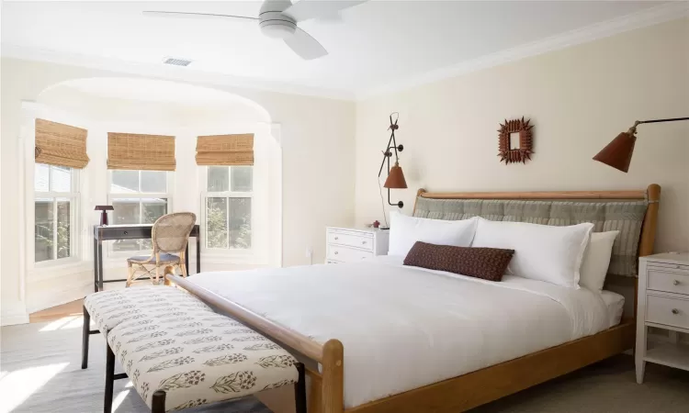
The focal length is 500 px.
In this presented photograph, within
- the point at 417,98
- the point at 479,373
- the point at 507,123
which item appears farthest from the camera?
the point at 417,98

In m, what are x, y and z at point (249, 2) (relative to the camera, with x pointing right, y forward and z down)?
(-0.57, 2.98, -1.21)

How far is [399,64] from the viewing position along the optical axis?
171 inches

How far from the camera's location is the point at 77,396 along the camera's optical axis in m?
2.60

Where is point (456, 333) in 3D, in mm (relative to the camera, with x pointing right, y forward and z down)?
(472, 2121, 539)

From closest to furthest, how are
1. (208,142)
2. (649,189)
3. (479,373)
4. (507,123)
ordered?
(479,373), (649,189), (507,123), (208,142)

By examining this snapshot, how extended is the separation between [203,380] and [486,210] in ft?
8.96

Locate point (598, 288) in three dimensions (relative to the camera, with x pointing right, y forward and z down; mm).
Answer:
(1493, 2945, 483)

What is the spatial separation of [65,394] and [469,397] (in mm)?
2058

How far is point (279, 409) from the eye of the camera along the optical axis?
206cm

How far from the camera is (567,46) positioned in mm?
3574

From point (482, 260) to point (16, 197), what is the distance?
357 centimetres

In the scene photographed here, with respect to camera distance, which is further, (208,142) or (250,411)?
(208,142)

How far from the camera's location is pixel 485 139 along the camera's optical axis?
13.5 ft

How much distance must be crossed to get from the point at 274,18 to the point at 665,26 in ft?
7.89

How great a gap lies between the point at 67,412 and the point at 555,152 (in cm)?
341

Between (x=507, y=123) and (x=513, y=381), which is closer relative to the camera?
(x=513, y=381)

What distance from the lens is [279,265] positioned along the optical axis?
17.1 feet

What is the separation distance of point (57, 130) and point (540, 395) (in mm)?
4761

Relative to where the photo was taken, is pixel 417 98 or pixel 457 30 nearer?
pixel 457 30

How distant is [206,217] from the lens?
19.4ft

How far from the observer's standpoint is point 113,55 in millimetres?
4086

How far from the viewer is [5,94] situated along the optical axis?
389cm
